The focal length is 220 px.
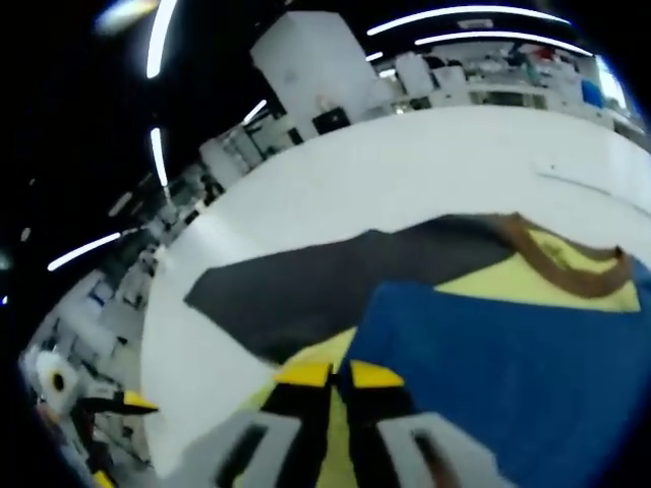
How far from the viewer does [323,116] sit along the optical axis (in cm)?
205.6

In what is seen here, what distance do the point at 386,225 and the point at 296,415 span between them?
0.652 feet

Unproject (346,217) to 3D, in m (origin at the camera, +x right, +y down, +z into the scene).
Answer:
(0.015, -0.057, 0.272)

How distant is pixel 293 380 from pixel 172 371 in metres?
0.250

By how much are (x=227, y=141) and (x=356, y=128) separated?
17.367 feet

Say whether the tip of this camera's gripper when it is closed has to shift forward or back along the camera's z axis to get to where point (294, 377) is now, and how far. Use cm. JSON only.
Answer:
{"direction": "back", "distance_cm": 3.8}

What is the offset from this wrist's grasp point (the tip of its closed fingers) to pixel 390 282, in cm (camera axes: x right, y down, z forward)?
(3.1, -3.9, 3.1)

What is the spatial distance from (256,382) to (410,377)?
4.74 inches

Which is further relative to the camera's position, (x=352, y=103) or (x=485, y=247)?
(x=352, y=103)

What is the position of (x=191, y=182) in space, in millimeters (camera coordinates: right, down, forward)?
(-3546, -1952, 4172)

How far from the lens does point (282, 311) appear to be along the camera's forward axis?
7.59 inches

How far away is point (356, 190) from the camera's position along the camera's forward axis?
12.53 inches

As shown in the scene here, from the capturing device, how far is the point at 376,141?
19.78 inches

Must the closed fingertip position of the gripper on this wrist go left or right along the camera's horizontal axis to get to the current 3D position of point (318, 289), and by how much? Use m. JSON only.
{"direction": "left", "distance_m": 0.026}

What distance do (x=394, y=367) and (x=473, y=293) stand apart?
0.071 metres

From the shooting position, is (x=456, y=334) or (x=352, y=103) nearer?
(x=456, y=334)

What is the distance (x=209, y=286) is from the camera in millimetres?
317

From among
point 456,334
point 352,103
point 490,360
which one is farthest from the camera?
point 352,103

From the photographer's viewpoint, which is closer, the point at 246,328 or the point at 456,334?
the point at 456,334

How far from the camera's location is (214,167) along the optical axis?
4.466 m

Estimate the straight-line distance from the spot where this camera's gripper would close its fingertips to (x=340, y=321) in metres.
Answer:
0.029

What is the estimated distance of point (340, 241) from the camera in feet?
0.760

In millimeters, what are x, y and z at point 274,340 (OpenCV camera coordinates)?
(-52, 67, 168)

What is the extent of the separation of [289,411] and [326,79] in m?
2.875

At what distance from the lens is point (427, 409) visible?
8.5 centimetres

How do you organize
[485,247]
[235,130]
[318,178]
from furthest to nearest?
[235,130], [318,178], [485,247]

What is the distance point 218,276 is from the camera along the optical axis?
32.6 cm
